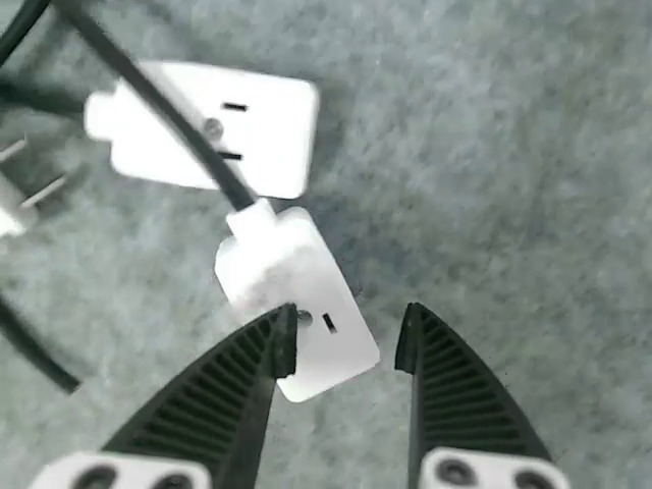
**Question:** Tell me if point (100, 74) is nearer to the camera than 7 cm.
**Answer:** Nope

**Question:** Estimate how far from the lens point (52, 347) is. Use a full sentence.
**Answer:** The camera depth at point (52, 347) is 14.3 cm.

**Question:** how far away is point (603, 151) from the camera in this shot
Use a full sentence.
**Answer:** The distance from the camera to point (603, 151) is 15.2 cm.

